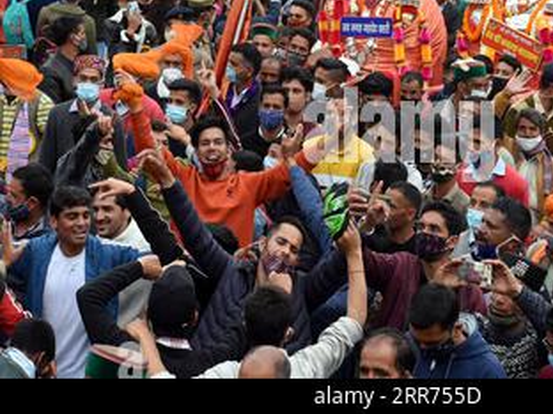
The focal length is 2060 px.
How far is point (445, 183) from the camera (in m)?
9.695
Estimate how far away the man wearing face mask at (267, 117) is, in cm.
1093.0
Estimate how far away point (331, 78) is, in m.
11.840
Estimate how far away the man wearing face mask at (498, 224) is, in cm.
863.3
